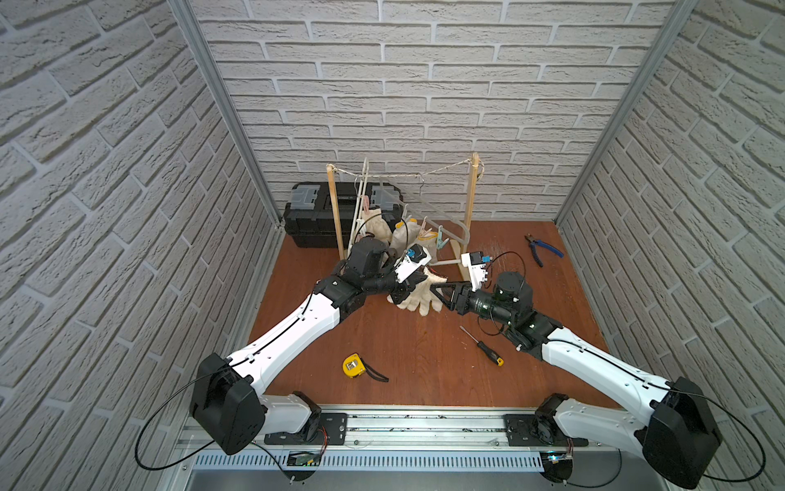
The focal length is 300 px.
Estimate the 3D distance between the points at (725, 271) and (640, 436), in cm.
41.8
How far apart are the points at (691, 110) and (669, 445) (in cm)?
72.5
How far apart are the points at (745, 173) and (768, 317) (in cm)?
27.5
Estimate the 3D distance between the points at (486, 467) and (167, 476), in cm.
75.8
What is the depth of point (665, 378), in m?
0.762
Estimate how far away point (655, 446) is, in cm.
42.6
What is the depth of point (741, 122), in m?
0.587
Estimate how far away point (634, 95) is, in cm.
84.6
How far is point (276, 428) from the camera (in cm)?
55.9
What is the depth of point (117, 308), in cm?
56.8
